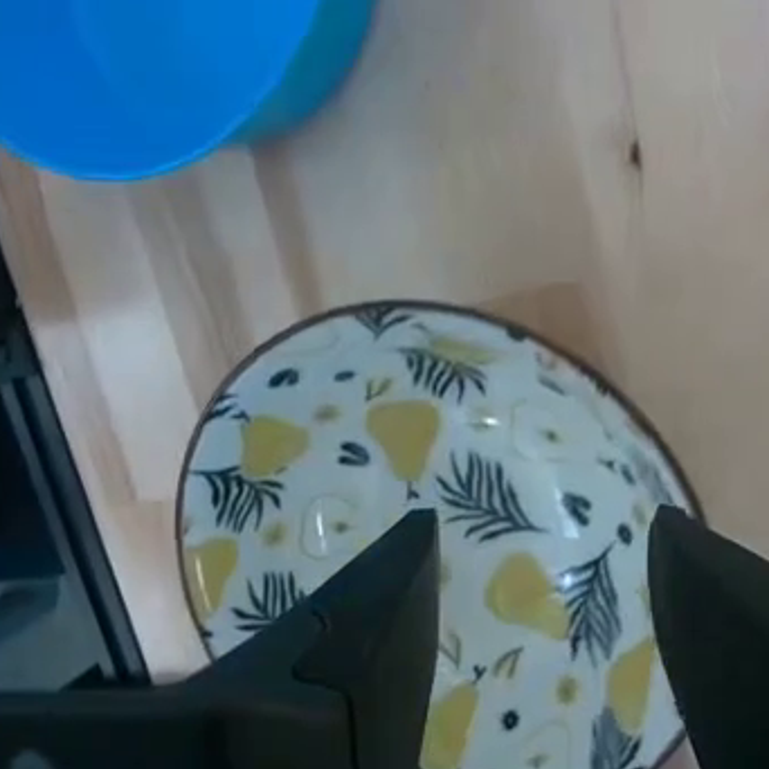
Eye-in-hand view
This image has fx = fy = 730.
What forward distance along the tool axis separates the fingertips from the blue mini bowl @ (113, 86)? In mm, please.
About 124 mm

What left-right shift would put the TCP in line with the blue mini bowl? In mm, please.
Left: 111 mm

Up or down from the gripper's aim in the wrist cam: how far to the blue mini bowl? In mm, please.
Up: 69 mm

